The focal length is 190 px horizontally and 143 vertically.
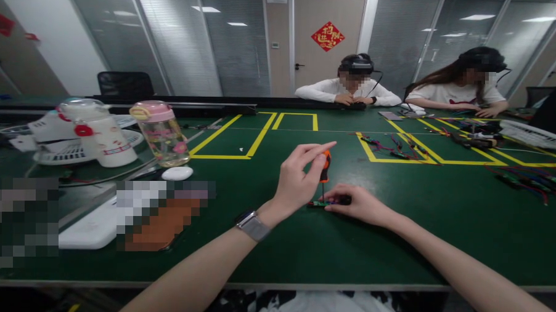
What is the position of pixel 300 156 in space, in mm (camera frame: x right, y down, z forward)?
(35, 0, 286)

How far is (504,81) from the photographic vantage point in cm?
240.9

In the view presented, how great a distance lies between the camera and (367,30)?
2.180 m

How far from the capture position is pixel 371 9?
6.314 ft

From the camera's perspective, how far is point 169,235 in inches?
13.86

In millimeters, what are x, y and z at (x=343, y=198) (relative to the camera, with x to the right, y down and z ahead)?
(134, 115, 390)

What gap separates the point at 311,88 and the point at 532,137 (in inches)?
41.88

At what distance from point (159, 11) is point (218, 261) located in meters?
4.249

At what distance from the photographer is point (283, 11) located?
216.1 cm

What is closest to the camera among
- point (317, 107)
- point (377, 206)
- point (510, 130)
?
point (377, 206)

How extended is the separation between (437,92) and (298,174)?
1.551m

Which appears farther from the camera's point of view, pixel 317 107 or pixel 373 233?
pixel 317 107

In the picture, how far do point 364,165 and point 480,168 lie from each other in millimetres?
324

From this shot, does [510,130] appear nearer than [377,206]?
No

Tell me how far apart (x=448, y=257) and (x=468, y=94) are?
1.618 m

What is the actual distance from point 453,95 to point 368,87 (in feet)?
2.192

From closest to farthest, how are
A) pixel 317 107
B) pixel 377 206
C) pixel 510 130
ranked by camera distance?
pixel 377 206
pixel 510 130
pixel 317 107

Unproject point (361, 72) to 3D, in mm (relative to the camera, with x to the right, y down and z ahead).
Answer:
(508, -676, 1011)

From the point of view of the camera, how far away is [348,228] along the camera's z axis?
0.340 meters

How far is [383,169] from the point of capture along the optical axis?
512mm

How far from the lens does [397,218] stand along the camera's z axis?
11.56 inches

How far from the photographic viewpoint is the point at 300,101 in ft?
4.488
